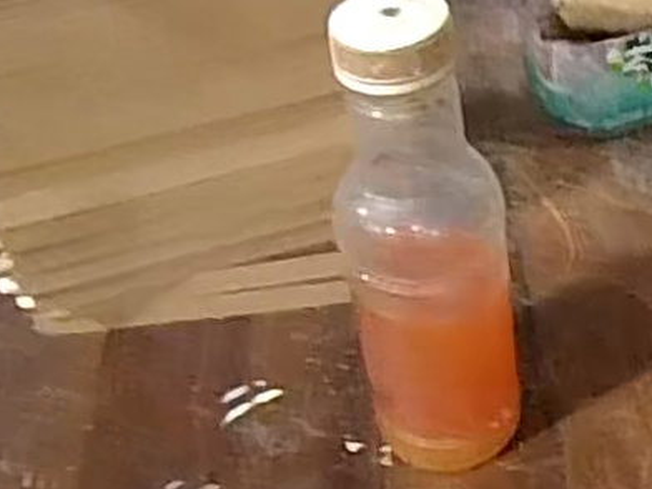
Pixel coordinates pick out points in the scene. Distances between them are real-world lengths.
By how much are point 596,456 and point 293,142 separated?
19.2cm

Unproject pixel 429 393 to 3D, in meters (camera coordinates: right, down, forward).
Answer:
(0.041, 0.059, 0.409)

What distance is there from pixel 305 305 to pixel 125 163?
0.403 ft

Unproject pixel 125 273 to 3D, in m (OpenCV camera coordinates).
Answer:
(-0.094, 0.014, 0.498)

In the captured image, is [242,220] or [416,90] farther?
[242,220]

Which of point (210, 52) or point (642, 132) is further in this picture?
point (642, 132)

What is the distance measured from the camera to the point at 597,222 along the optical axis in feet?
1.756

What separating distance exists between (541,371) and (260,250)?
0.147 m

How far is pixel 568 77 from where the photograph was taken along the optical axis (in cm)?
54.6

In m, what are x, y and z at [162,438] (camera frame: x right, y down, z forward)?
(-0.074, 0.089, 0.482)

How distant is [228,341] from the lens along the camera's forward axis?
517 mm

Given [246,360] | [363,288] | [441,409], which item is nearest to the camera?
[363,288]

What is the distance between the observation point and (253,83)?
1.459ft

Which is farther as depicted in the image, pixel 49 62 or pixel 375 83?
pixel 49 62

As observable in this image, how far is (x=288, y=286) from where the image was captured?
0.521 meters

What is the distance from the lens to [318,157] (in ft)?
1.566

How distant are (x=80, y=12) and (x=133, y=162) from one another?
0.076 m

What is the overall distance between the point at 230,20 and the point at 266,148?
67mm

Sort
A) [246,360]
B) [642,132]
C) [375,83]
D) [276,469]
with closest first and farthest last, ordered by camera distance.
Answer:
[375,83] → [276,469] → [246,360] → [642,132]

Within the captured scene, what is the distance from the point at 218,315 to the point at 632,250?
8.41 inches

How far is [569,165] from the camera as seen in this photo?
1.880ft

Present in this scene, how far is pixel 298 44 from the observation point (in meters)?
0.439

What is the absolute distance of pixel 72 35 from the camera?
41.1 centimetres
